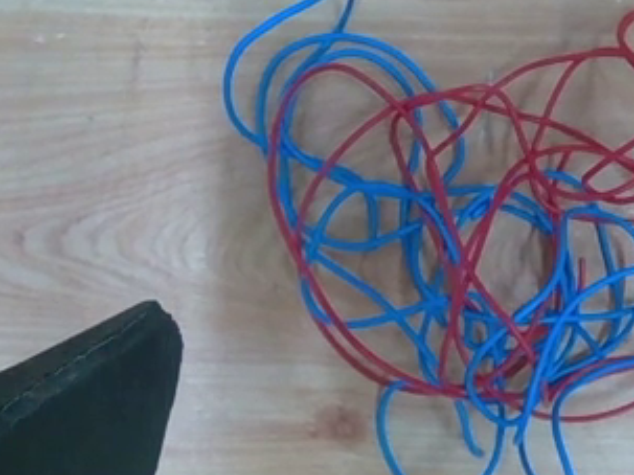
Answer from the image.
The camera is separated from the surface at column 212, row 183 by 27.0 cm.
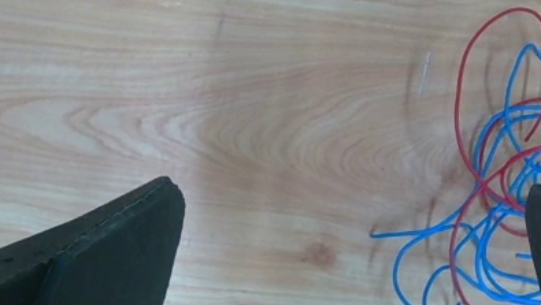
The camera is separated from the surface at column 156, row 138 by 29.0 cm.
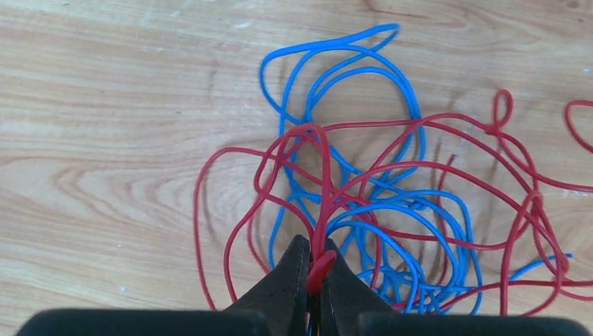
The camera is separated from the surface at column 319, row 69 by 16.0 cm.
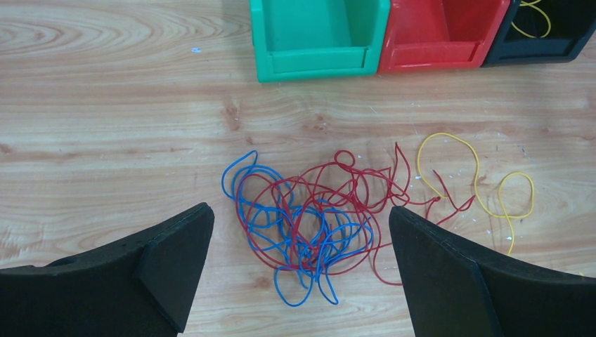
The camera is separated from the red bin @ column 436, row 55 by 30.9 cm.
